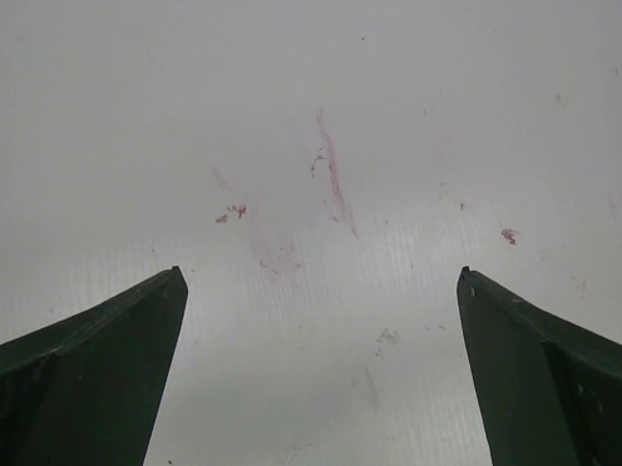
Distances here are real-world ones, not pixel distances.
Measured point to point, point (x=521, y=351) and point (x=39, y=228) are 345mm apart.
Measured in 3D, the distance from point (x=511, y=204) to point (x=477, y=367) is 322mm.
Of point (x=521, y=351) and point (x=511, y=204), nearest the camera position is point (x=521, y=351).
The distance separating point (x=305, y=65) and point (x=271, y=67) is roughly 29mm.
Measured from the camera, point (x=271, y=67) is 407mm away.
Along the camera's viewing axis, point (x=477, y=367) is 129mm out.
